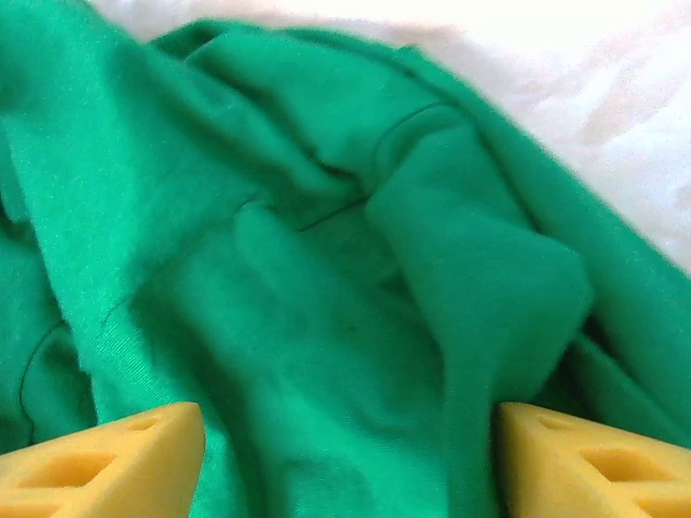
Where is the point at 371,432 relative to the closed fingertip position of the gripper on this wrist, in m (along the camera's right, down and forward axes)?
(0.006, 0.010, 0.019)

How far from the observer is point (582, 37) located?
121 mm

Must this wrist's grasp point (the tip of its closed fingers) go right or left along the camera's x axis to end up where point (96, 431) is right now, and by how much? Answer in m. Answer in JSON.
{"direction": "left", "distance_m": 0.046}

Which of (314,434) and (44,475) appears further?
(314,434)

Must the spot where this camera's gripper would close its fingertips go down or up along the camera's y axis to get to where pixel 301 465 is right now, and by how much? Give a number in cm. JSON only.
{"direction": "down", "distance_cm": 2.2}

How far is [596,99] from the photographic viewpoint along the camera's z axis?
119 mm

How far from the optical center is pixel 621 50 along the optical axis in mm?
116

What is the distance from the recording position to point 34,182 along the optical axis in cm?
13.3

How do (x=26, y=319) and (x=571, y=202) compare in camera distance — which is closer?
(x=571, y=202)

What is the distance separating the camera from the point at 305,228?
0.130m

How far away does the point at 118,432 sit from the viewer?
76 mm

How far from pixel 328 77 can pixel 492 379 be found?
0.314 feet

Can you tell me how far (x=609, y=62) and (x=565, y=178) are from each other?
0.044 metres

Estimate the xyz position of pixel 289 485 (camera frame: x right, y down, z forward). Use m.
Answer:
(-0.016, 0.064, 0.122)

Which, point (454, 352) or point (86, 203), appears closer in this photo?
point (454, 352)

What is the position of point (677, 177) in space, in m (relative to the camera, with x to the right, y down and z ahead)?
(0.087, -0.023, 0.110)

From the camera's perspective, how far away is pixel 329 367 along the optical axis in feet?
0.387

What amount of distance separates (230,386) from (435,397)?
59 millimetres

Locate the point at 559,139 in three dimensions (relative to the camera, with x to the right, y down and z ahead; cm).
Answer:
(6.2, -3.6, 12.3)

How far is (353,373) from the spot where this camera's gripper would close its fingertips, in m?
0.024

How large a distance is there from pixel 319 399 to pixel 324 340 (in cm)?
1.6

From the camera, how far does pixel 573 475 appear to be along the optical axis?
0.063 metres

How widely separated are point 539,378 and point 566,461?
0.028m

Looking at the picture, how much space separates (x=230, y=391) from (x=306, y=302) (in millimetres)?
34

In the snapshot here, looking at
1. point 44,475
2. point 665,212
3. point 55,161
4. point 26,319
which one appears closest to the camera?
point 44,475

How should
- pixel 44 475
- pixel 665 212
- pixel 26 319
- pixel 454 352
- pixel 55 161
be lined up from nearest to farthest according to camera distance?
pixel 44 475, pixel 454 352, pixel 665 212, pixel 55 161, pixel 26 319

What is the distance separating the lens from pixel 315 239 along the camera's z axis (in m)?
0.128
